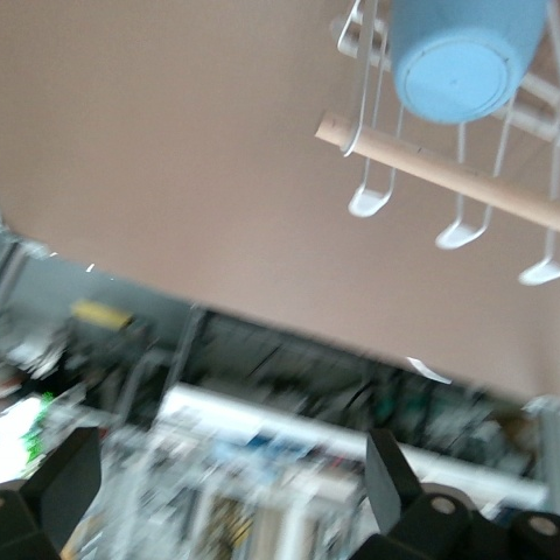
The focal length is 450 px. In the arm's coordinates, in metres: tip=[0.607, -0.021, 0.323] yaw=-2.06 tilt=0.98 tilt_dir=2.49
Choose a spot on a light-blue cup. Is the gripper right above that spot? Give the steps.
Light-blue cup: at (462, 53)
Where the gripper would land: above the image
Offset right in the image ≈ 0.058 m
Offset up in the image ≈ 0.061 m (as if seen from straight overhead; perspective puts the point's pixel below the landing spot)
Image right, in the arm's axes = (cos(yaw), sin(yaw)) = (cos(-2.06), sin(-2.06)) = (-0.470, -0.883)
Image up, in the arm's axes = (-sin(yaw), cos(yaw)) = (0.883, -0.470)
Move = offset right × image right + offset up × image up = 0.058 × (-0.470, -0.883) + 0.061 × (0.883, -0.470) = (0.027, -0.080) m
New position = tip + move = (0.607, -0.021) + (0.027, -0.080) = (0.634, -0.101) m
Distance to move = √(0.027² + (-0.080)²) = 0.084 m
Lined up (within 0.02 m)? 0.084 ≥ 0.02, so no
